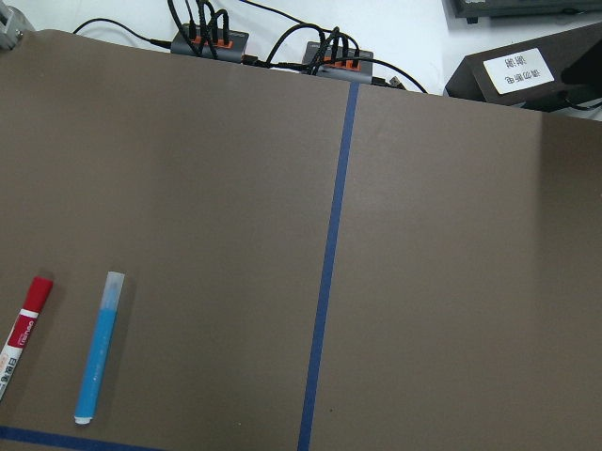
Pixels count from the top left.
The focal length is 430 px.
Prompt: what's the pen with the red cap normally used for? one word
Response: Writing

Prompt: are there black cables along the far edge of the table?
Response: Yes, several

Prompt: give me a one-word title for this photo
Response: Workspace

Prompt: Is the separation between the surface at (438, 111) and the camera under 100 centimetres?
Response: Yep.

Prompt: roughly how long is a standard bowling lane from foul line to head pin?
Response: 60 feet, about 18 m

